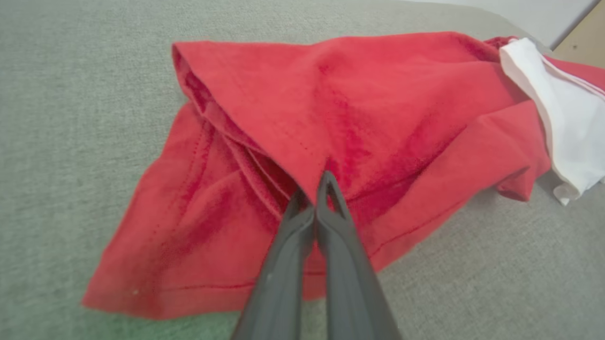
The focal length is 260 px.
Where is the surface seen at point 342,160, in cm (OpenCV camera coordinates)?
(1.8, -0.4, 11.6)

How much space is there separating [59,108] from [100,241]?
0.240ft

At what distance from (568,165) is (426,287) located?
0.14 meters

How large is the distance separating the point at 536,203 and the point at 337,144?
0.506 feet

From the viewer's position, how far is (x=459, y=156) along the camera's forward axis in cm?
11.8

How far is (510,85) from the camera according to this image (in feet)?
0.56

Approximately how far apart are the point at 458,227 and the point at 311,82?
110mm

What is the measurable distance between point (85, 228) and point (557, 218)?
0.863 ft

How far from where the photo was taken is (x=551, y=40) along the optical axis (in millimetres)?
822

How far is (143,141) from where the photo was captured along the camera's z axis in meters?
0.12

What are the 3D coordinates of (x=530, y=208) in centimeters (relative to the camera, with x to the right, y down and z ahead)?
(15.2, 2.5, 16.0)

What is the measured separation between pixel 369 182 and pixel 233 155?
6.2cm

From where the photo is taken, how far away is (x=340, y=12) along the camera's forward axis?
268 millimetres

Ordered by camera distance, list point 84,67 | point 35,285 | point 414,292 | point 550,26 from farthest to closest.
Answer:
point 550,26, point 84,67, point 414,292, point 35,285

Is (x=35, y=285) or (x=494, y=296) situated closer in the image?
(x=35, y=285)

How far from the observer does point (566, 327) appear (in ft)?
0.40

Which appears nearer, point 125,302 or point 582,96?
point 125,302

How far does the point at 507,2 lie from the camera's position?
24.82 inches

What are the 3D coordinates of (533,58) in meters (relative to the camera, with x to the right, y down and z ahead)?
(0.166, -0.081, 0.171)

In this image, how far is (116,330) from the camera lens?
79 mm

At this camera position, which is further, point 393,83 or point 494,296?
point 393,83

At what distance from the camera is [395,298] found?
4.22 inches

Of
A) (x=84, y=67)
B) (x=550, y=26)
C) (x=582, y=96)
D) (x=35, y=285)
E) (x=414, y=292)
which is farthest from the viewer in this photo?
(x=550, y=26)
